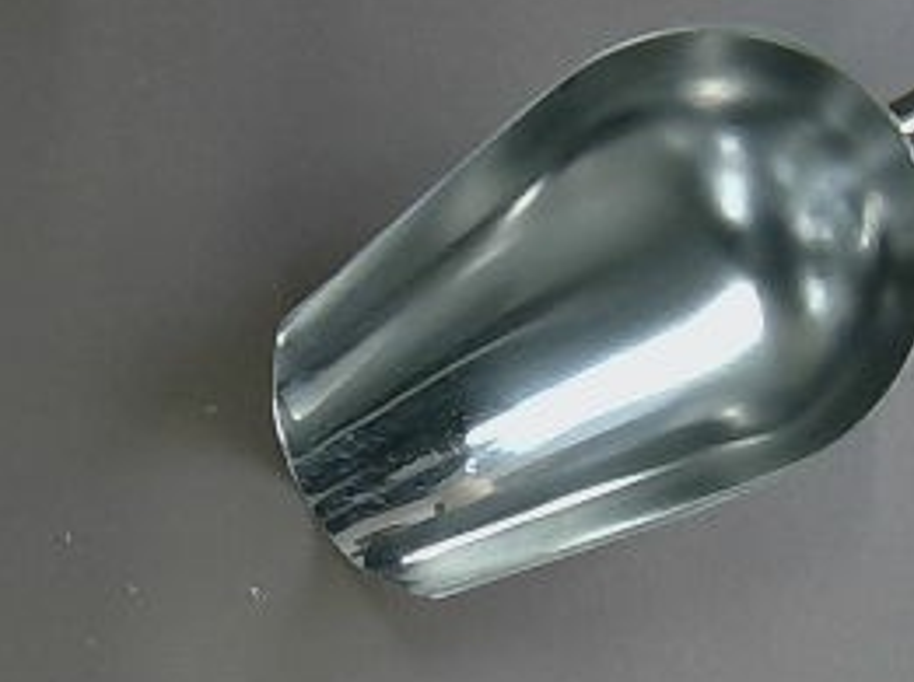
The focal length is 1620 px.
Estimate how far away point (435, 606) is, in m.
0.37
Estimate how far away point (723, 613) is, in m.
0.38
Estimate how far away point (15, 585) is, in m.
0.37
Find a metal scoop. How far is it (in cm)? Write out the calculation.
Position in the image: (618, 327)
Endpoints: (679, 31), (909, 353)
Span in pixels = sqrt((909 - 679)^2 + (353 - 31)^2) = 396 px
Physical span: about 8.4 cm
Distance = focal length * physical span / span in pixels = 1620 * 8.4 / 396 = 34.4 cm
